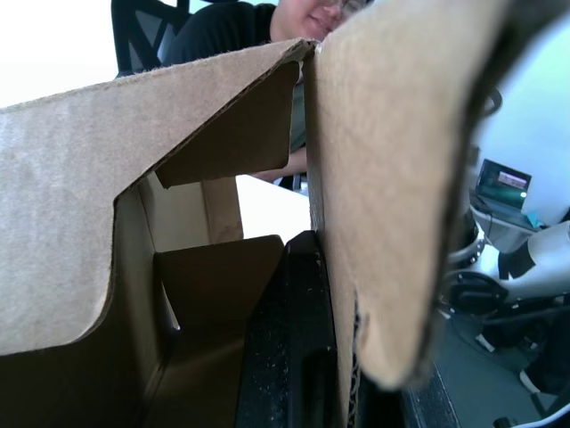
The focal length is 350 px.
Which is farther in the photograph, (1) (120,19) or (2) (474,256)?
(1) (120,19)

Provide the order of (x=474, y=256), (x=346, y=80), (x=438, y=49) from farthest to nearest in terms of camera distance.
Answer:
(x=474, y=256)
(x=346, y=80)
(x=438, y=49)

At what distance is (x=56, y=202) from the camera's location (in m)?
0.050

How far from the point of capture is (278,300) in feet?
0.214

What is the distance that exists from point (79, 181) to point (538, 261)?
379 millimetres

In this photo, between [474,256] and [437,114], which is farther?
[474,256]

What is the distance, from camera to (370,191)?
0.053 m

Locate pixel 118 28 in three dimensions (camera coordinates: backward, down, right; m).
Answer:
(-0.837, -0.444, -0.403)

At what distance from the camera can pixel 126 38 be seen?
0.846 metres

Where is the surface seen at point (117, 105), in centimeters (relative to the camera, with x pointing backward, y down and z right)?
(-5.1, -1.6, -2.4)

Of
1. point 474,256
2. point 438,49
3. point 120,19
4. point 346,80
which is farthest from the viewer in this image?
point 120,19

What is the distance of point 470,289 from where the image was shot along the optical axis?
0.352 metres

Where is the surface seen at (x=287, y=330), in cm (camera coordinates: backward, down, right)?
(-6.0, 2.0, 0.0)

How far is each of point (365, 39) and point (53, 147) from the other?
48 mm

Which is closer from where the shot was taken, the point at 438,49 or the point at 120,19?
the point at 438,49

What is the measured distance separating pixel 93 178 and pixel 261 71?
29 mm

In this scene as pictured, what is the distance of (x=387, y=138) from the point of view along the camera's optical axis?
4.7 centimetres

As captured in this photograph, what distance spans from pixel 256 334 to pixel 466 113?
0.046m

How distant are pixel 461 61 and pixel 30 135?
56 mm

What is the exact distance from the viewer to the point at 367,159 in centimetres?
5.4

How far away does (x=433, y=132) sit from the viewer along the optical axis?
37 mm

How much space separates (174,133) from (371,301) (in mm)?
38

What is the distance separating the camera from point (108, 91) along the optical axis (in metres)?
0.051
